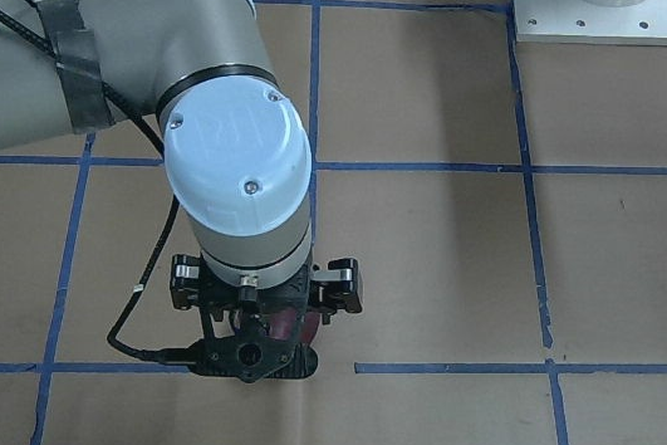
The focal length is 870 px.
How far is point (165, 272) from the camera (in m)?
0.899
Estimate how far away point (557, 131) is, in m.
1.008
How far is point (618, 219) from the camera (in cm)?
95.2
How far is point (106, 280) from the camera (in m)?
0.896
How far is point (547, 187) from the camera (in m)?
0.975
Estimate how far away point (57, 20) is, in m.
0.495
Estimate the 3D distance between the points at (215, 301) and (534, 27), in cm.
65.4
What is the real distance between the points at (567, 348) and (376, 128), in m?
0.327
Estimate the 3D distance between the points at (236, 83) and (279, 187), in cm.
6.2
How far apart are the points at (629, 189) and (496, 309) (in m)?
0.220
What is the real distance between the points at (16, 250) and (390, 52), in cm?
47.9
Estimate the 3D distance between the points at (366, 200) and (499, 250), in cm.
15.3
